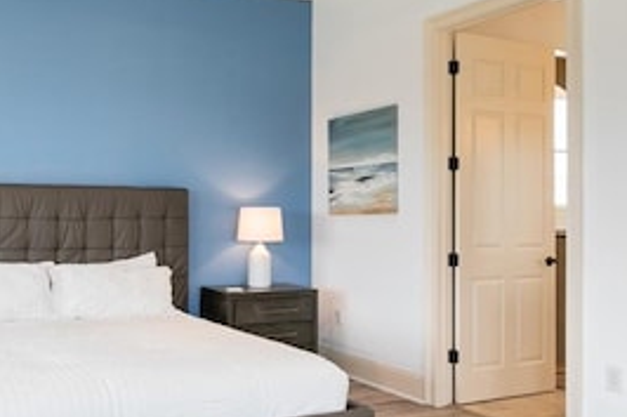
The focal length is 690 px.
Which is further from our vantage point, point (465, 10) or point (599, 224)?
point (465, 10)

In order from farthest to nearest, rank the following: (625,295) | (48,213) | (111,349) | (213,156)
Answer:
(213,156) → (48,213) → (625,295) → (111,349)

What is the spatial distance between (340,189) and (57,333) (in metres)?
2.68

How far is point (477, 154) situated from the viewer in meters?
4.93

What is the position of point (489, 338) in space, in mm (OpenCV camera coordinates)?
(1136, 886, 4960)

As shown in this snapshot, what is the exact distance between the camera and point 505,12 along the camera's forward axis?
14.4 feet

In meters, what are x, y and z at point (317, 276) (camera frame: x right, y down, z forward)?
(-0.01, 0.57, 5.76)

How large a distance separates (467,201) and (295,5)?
2172mm

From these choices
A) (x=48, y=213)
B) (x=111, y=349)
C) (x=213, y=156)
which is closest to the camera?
(x=111, y=349)

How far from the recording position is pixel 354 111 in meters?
5.37

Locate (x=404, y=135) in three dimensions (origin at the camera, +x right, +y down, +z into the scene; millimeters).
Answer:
(578, -499, 4957)

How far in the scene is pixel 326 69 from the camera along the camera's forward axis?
18.6ft

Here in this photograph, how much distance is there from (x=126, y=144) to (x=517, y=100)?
2770mm

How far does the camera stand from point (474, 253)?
16.1 ft

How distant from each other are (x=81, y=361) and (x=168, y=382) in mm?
413

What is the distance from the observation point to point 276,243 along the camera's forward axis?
5.61 m

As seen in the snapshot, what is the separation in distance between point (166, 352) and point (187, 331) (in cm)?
62

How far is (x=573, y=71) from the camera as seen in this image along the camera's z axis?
395 centimetres

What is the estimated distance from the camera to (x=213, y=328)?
387cm

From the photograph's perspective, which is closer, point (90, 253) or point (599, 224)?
point (599, 224)

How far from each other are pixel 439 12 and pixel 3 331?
3.32 metres

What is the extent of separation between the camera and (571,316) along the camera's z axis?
12.9 ft
